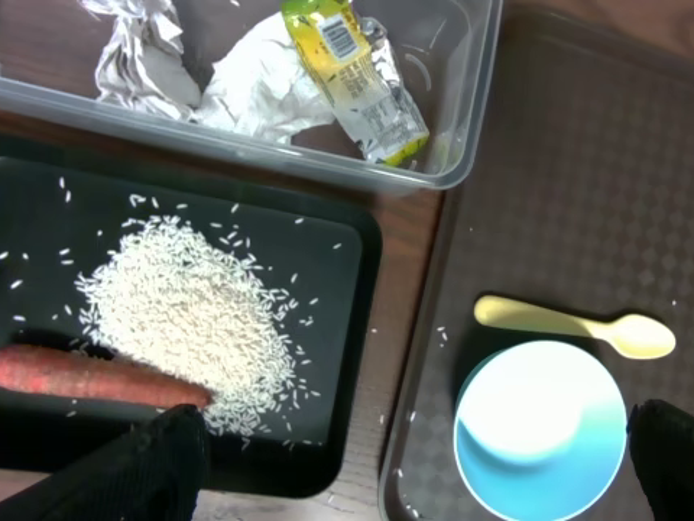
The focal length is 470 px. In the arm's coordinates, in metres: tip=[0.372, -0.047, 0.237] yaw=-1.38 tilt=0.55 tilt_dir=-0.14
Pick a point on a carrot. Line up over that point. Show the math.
Carrot: at (31, 369)
Going straight down, the gripper lands at: (347, 327)
Error right in the picture ≈ -0.191 m
Error up in the picture ≈ -0.022 m
Picture right, in the arm's axes = (cos(yaw), sin(yaw)) = (cos(-1.38), sin(-1.38)) = (0.190, -0.982)
Picture up, in the arm's axes = (-sin(yaw), cos(yaw)) = (0.982, 0.190)
Move = error right × picture right + error up × picture up = -0.191 × (0.190, -0.982) + (-0.022) × (0.982, 0.190) = (-0.058, 0.183) m
Target = tip + move = (0.372, -0.047) + (-0.058, 0.183) = (0.314, 0.136) m
Length of the move = √((-0.058)² + 0.183²) = 0.192 m
Lined up before moving (within 0.02 m)? 0.192 ≥ 0.02, so no
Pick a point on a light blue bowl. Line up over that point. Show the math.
Light blue bowl: at (542, 417)
Going straight down, the gripper lands at: (347, 327)
Error right in the picture ≈ 0.144 m
Error up in the picture ≈ -0.067 m
Picture right, in the arm's axes = (cos(yaw), sin(yaw)) = (cos(-1.38), sin(-1.38)) = (0.190, -0.982)
Picture up, in the arm's axes = (-sin(yaw), cos(yaw)) = (0.982, 0.190)
Move = error right × picture right + error up × picture up = 0.144 × (0.190, -0.982) + (-0.067) × (0.982, 0.190) = (-0.038, -0.154) m
Target = tip + move = (0.372, -0.047) + (-0.038, -0.154) = (0.334, -0.201) m
Length of the move = √((-0.038)² + (-0.154)²) = 0.159 m
Lined up before moving (within 0.02 m)? 0.159 ≥ 0.02, so no
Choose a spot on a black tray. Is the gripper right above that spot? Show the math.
Black tray: at (15, 433)
Going straight down, the gripper lands at: (347, 327)
Error right in the picture ≈ -0.209 m
Error up in the picture ≈ -0.066 m
Picture right, in the arm's axes = (cos(yaw), sin(yaw)) = (cos(-1.38), sin(-1.38)) = (0.190, -0.982)
Picture up, in the arm's axes = (-sin(yaw), cos(yaw)) = (0.982, 0.190)
Move = error right × picture right + error up × picture up = -0.209 × (0.190, -0.982) + (-0.066) × (0.982, 0.190) = (-0.105, 0.193) m
Target = tip + move = (0.372, -0.047) + (-0.105, 0.193) = (0.267, 0.146) m
Length of the move = √((-0.105)² + 0.193²) = 0.220 m
Lined up (within 0.02 m)? 0.220 ≥ 0.02, so no
